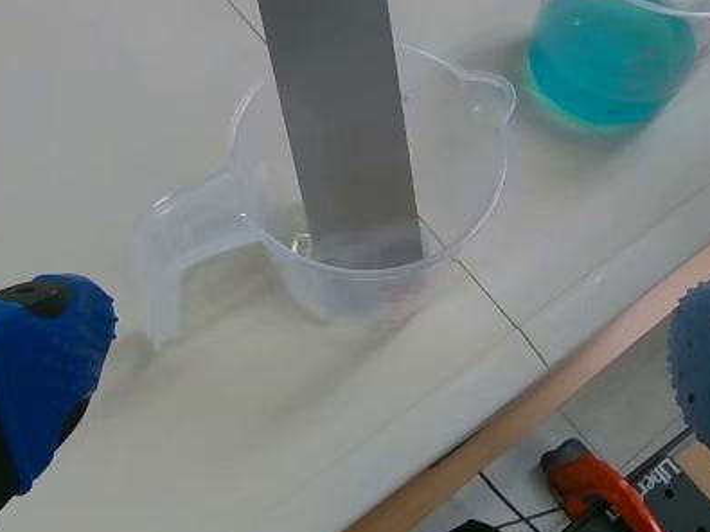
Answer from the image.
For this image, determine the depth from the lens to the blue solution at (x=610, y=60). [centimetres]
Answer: Approximately 31.0 cm
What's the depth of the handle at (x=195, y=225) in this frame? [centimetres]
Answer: Approximately 29.7 cm
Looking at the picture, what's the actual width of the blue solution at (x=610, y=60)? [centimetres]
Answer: Approximately 7.0 cm
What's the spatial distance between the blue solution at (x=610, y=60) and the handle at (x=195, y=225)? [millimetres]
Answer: Approximately 195 mm
